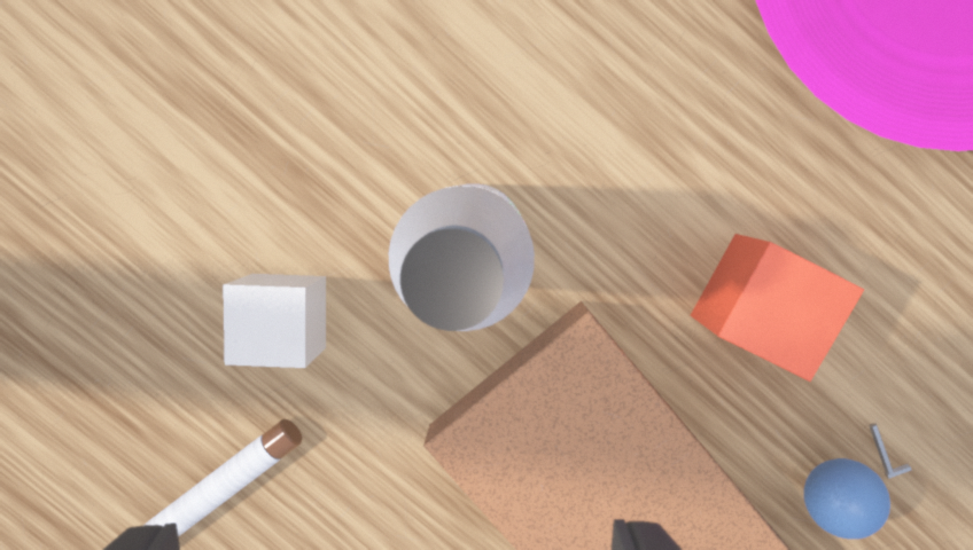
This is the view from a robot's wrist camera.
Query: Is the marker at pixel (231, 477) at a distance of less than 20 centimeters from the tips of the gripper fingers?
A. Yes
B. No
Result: B
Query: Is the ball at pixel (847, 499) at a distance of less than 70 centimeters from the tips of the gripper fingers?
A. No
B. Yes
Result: B
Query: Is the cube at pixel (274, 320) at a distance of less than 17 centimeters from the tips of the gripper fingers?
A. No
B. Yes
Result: A
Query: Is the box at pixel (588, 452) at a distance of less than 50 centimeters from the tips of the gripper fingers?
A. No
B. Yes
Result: B
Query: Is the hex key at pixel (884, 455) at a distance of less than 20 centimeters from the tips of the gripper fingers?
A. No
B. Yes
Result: A
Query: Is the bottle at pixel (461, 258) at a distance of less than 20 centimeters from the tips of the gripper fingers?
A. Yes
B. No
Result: A
